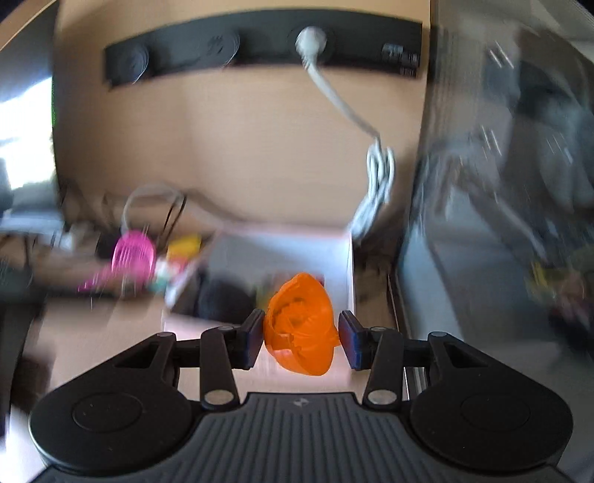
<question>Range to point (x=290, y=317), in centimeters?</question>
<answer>Around 12.7 cm</answer>
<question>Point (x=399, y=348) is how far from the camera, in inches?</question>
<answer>Around 3.3 in</answer>
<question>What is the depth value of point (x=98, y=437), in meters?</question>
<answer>Around 0.039 m</answer>
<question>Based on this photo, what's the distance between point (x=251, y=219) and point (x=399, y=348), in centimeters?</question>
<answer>Around 45.1 cm</answer>
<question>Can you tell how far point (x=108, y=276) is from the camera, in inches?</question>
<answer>Around 15.7 in</answer>
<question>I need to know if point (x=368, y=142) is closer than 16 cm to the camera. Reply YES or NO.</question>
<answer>NO</answer>
